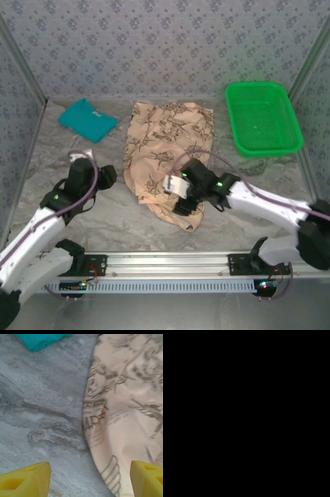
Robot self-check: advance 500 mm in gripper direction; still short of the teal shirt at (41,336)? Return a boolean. false
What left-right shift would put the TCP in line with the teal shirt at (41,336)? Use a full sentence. Lining my fingers up with the teal shirt at (41,336) takes a sideways move of 98 mm left.
